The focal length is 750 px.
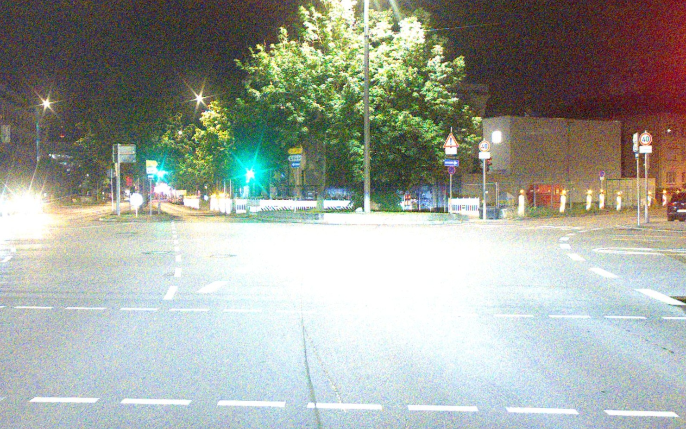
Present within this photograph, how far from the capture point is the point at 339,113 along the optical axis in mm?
37932

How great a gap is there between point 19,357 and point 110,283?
5.79 meters

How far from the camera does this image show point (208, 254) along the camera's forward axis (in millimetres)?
18348

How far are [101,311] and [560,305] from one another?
6.13 metres

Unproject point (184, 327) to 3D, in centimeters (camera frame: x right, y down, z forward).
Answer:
(-180, 122, 846)

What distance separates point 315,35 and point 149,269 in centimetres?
2822

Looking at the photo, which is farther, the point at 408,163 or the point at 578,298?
the point at 408,163

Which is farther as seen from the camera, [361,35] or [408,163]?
[408,163]

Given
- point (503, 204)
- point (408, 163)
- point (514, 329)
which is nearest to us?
point (514, 329)

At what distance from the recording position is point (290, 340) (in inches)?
306

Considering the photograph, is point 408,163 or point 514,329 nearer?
point 514,329

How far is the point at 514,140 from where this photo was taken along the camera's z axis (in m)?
74.0

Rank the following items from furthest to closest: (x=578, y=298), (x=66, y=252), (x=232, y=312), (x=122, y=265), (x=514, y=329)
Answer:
(x=66, y=252) → (x=122, y=265) → (x=578, y=298) → (x=232, y=312) → (x=514, y=329)

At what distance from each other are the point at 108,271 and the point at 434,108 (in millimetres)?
30528

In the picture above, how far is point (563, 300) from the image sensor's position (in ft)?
35.4

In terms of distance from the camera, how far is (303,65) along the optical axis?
42.1 metres

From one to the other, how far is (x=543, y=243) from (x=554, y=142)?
2332 inches

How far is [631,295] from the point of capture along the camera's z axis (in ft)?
37.0

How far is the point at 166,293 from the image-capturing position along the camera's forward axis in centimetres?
1117

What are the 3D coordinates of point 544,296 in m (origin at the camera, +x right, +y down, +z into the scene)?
(2.96, 1.15, 11.14)

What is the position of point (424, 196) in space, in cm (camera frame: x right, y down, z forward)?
(619, -131, 5745)

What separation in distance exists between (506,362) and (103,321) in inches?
185

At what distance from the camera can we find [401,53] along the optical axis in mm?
42154
